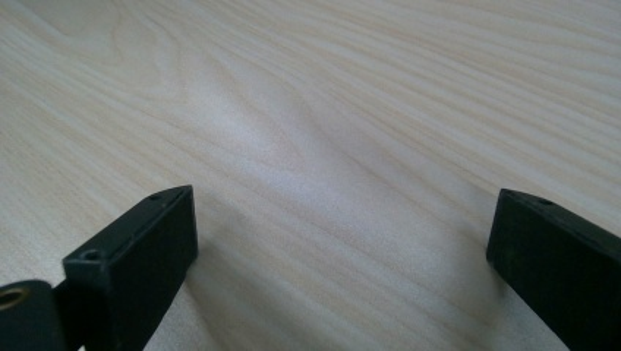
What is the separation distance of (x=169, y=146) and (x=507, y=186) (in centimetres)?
12.1

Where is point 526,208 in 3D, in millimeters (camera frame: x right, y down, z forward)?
(49, 8, 72)

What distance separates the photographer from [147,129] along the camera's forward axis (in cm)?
12.1

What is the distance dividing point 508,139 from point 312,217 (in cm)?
7.9

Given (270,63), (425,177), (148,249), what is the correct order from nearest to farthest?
(148,249) → (425,177) → (270,63)

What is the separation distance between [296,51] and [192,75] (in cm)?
4.6

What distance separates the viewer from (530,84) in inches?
5.12

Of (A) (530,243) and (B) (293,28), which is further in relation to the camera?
(B) (293,28)

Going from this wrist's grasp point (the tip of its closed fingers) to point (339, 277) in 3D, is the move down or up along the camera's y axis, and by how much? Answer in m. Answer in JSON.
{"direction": "down", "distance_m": 0.024}

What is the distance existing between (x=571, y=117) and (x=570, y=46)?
42 millimetres

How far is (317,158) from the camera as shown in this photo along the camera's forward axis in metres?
0.115

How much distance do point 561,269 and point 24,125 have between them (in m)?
0.177

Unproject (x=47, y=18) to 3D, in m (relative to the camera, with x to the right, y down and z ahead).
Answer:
(-0.126, -0.075, 0.152)

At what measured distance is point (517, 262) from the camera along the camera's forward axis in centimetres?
7.6

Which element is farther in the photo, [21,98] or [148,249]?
[21,98]

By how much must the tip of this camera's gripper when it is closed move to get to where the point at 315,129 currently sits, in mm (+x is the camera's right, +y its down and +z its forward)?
(-7, -24, 8)

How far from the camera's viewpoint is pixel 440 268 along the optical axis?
97mm

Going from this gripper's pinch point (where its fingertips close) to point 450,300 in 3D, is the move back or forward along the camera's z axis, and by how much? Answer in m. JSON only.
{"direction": "back", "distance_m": 0.020}

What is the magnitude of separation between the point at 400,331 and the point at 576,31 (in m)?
0.156

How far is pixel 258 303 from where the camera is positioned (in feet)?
0.303

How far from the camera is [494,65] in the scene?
5.32 inches

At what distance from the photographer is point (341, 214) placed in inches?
4.13

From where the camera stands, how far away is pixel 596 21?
5.78 inches

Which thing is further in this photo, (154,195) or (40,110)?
(40,110)

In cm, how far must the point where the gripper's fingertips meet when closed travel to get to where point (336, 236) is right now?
1.7

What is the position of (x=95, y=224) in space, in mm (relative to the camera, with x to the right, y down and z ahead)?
(-70, 16, 104)

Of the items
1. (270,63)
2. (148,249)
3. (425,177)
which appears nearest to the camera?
(148,249)
